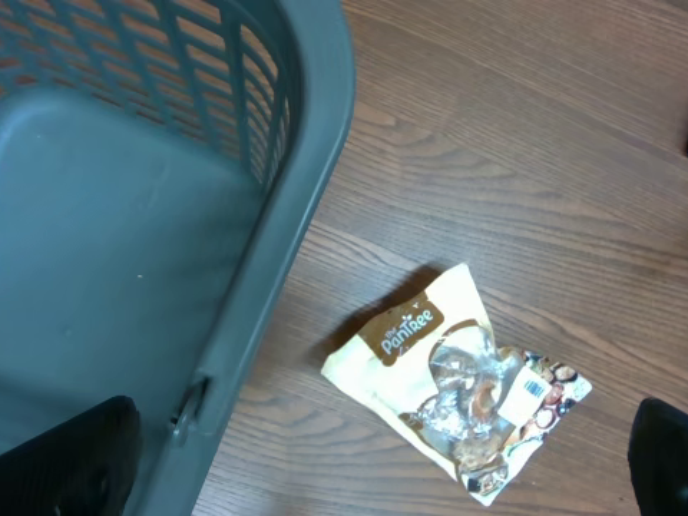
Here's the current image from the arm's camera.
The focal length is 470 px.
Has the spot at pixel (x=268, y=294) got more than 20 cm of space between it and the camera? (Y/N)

N

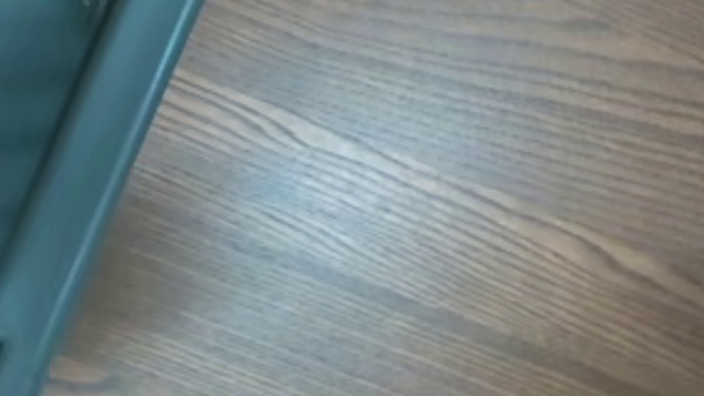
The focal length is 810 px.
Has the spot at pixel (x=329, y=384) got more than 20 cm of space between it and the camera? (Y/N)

Y

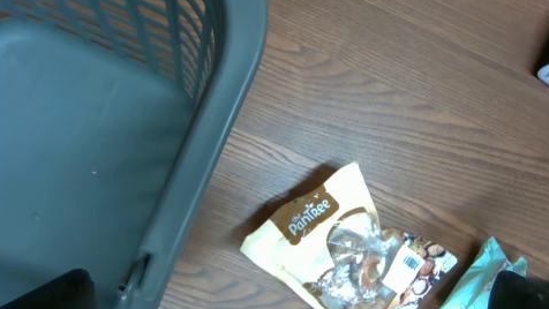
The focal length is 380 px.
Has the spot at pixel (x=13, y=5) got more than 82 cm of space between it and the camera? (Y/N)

N

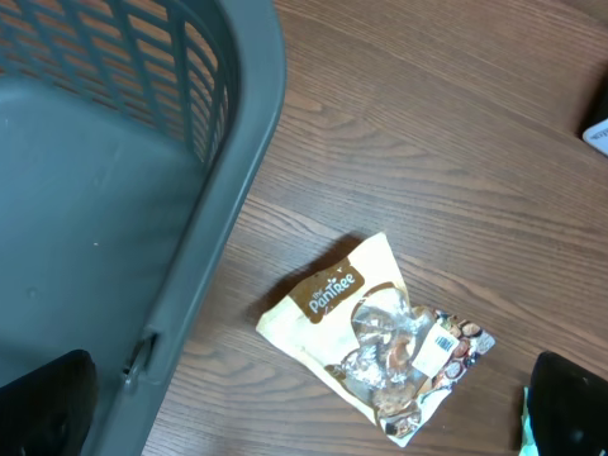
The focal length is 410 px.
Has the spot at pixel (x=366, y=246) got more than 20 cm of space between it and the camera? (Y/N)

Y

